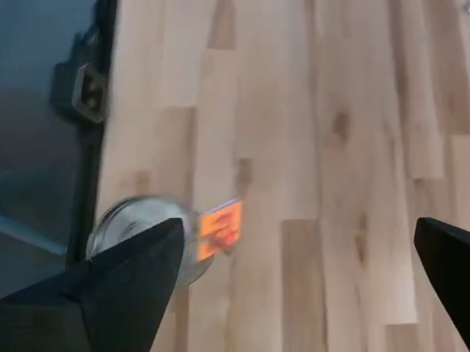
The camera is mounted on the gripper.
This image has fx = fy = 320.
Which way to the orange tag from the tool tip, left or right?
left
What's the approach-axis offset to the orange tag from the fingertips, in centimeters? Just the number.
12
